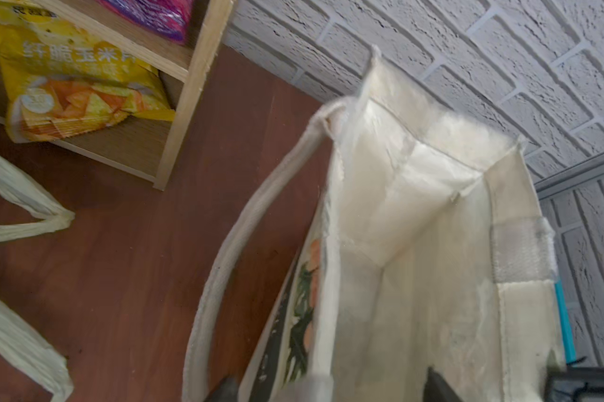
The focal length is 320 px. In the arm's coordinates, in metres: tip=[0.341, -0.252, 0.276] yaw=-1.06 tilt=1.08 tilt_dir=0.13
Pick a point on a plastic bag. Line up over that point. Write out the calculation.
Plastic bag: at (74, 84)
Going straight down, the gripper lands at: (162, 393)
Offset right in the image ≈ -0.134 m
Offset up in the image ≈ 0.233 m
Image right, in the arm's axes = (cos(yaw), sin(yaw)) = (cos(-1.06), sin(-1.06)) = (0.489, -0.872)
Image up, in the arm's axes = (-sin(yaw), cos(yaw)) = (0.872, 0.489)
Move = offset right * image right + offset up * image up = -0.134 * (0.489, -0.872) + 0.233 * (0.872, 0.489) = (0.138, 0.231) m
Target = tip + move = (0.341, -0.252) + (0.138, 0.231) = (0.479, -0.021) m
Length of the move = sqrt(0.138^2 + 0.231^2) = 0.269 m
Lined up before the move (within 0.02 m)? 0.269 >= 0.02, so no
